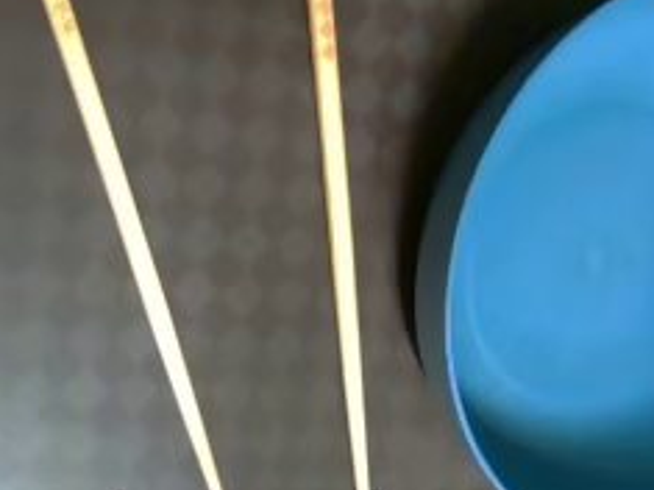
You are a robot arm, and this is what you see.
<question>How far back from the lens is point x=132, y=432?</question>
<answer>29.7 cm</answer>
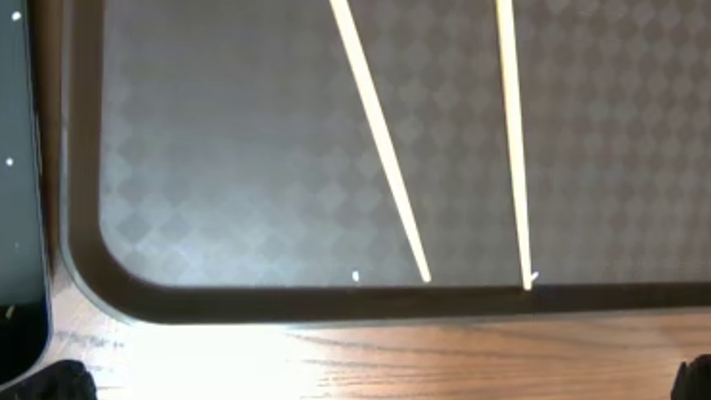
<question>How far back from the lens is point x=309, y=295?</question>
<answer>31.2 cm</answer>
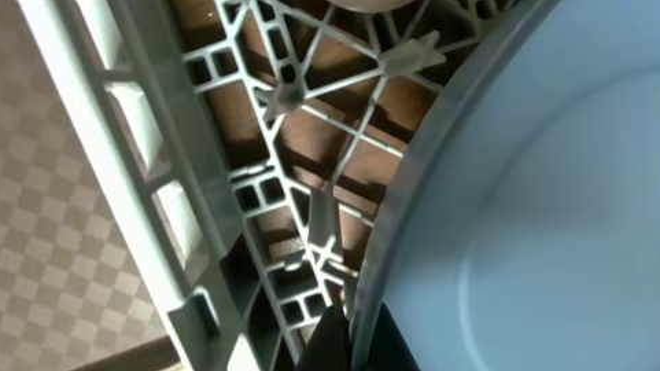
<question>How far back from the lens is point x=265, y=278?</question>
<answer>23.8 cm</answer>
